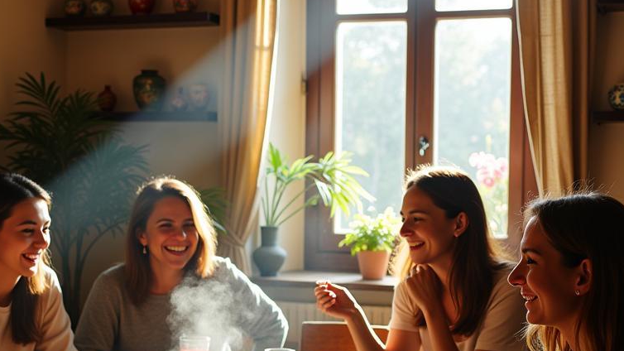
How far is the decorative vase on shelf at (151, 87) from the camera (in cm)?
500.0
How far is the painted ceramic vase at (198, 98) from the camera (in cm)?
494.5
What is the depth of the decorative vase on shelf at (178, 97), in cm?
496.5
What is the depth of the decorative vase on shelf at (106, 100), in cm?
510.9
